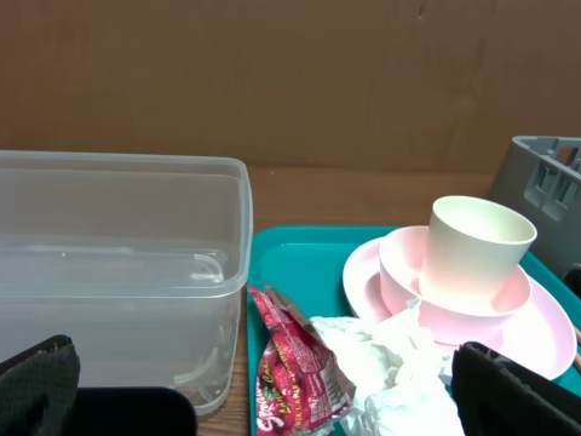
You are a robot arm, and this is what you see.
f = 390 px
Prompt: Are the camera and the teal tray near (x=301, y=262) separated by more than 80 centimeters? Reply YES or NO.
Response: NO.

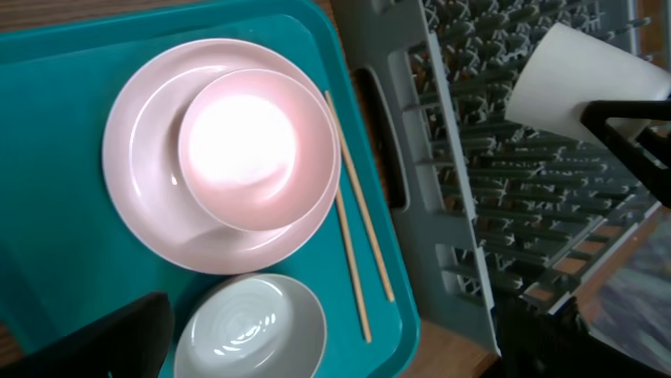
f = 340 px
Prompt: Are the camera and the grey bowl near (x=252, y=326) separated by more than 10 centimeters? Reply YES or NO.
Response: YES.

